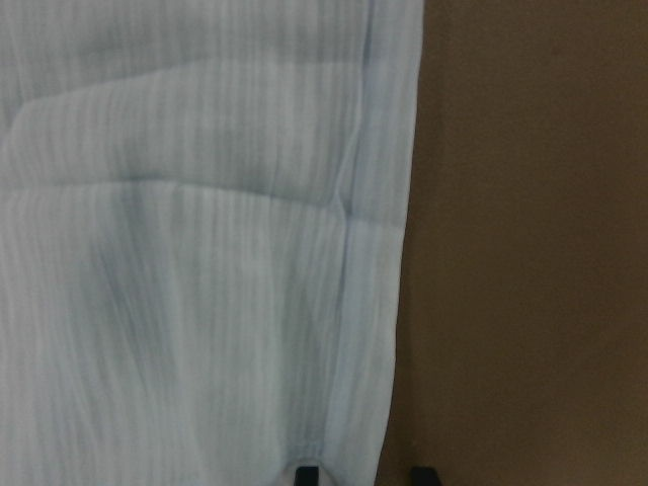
Need depth of the surface at (264, 348) from the camera. I need it in m. Reply in plain English.
Answer: The surface at (264, 348) is at a depth of 0.145 meters.
Need depth of the surface at (436, 106) from the camera. I need it in m. Reply in plain English.
Answer: The surface at (436, 106) is at a depth of 0.139 meters.
Need depth of the surface at (163, 442) from the camera. I need it in m. Reply in plain English.
Answer: The surface at (163, 442) is at a depth of 0.150 meters.
Need depth of the surface at (216, 191) from the camera. I need it in m. Reply in plain English.
Answer: The surface at (216, 191) is at a depth of 0.140 meters.
Need depth of the surface at (303, 431) from the camera. I need it in m. Reply in plain English.
Answer: The surface at (303, 431) is at a depth of 0.150 meters.
